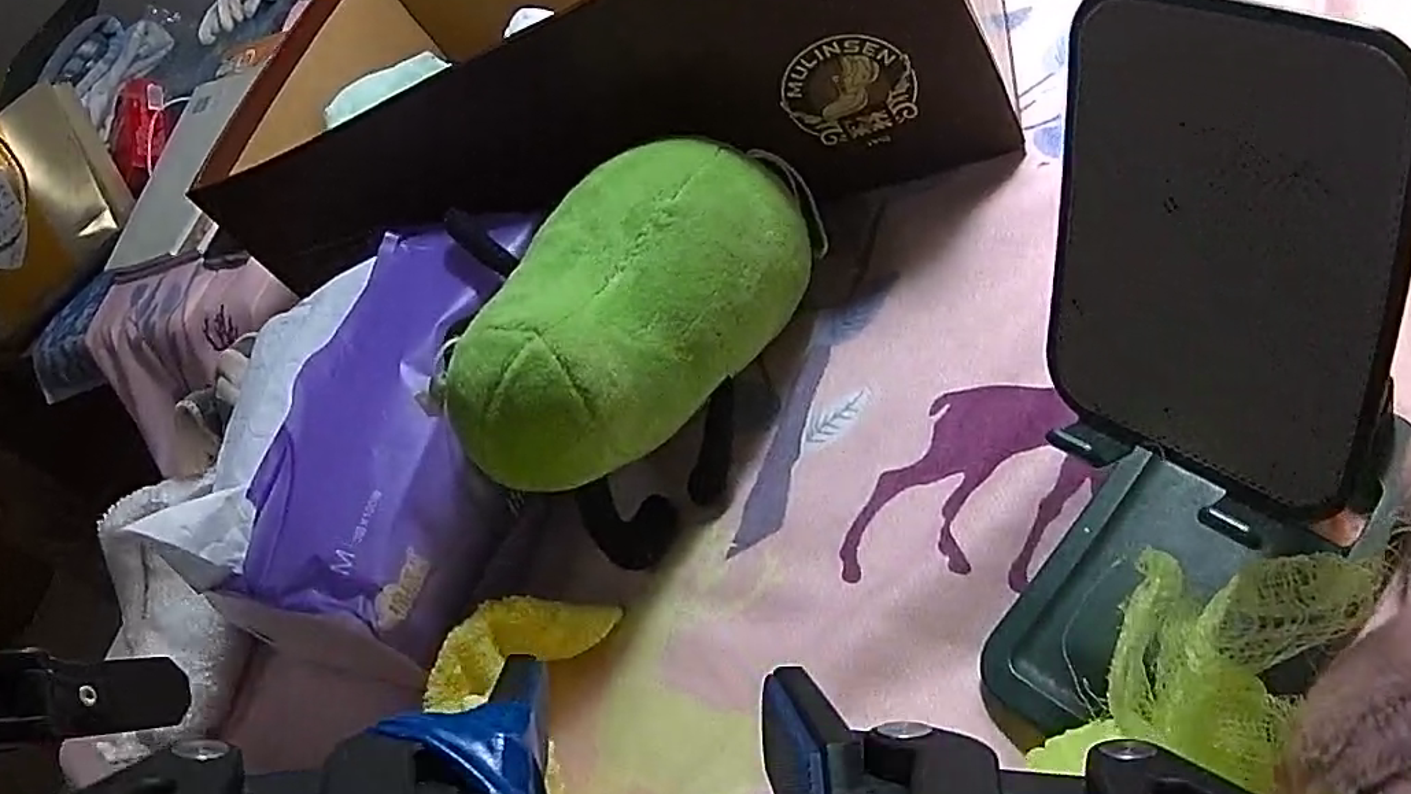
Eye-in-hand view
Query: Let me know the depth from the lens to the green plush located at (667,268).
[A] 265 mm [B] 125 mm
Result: [A]
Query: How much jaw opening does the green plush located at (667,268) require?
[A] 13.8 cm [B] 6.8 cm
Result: [B]
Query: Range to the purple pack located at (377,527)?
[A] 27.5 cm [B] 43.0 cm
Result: [A]
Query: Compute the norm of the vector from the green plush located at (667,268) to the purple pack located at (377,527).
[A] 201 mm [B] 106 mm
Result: [B]
